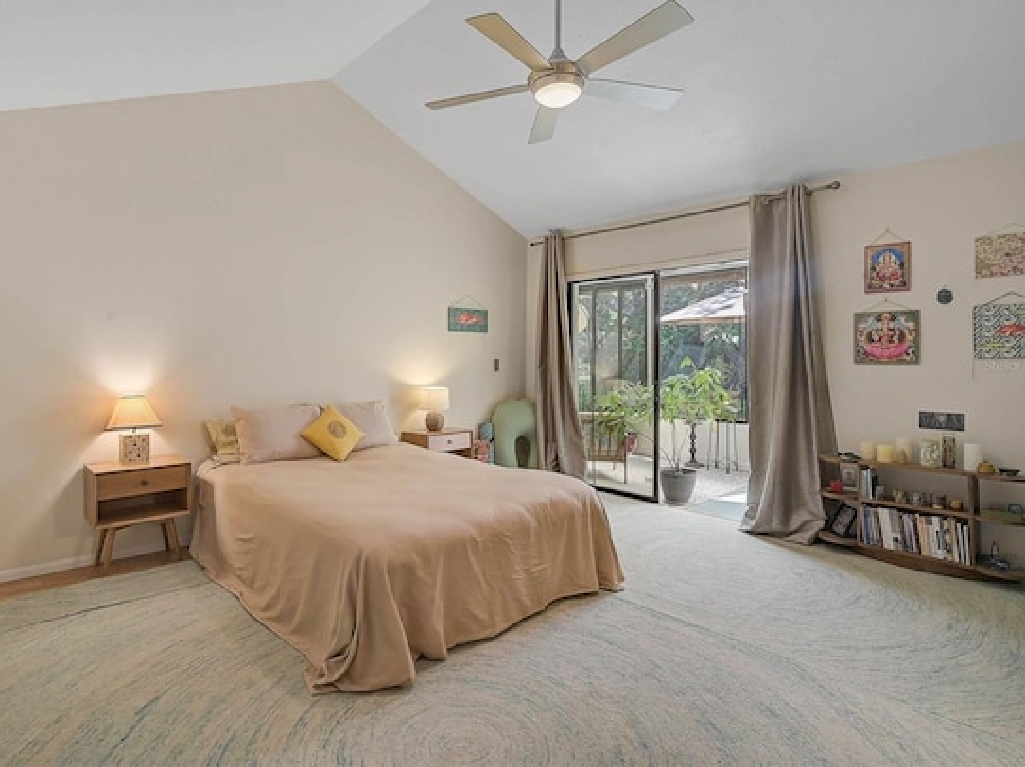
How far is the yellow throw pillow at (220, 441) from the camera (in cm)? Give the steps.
Edge pixels: (218, 418), (228, 463)
True size ~ 31.2 cm
Size in pixels = sqrt((228 - 218)**2 + (463 - 418)**2) = 46 px
Focal length ~ 590 px
Distance from the camera = focal length * true size / size in pixels = 590 * 31.2 / 46 = 400.2 cm
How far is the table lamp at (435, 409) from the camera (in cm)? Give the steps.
Edge pixels: (433, 385), (433, 432)
True size ~ 40.5 cm
Size in pixels = 432 - 385 = 47 px
Distance from the camera = focal length * true size / size in pixels = 590 * 40.5 / 47 = 508.4 cm
